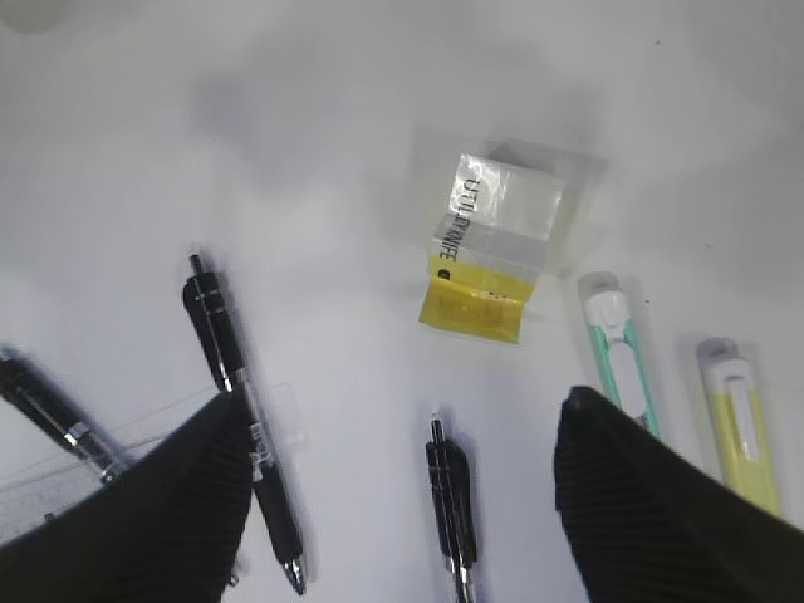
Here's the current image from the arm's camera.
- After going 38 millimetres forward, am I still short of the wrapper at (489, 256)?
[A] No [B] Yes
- [B]
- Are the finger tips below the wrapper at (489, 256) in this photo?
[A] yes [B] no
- [A]
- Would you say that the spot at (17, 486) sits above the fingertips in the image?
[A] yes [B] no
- [B]
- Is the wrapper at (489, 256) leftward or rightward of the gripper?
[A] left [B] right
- [B]
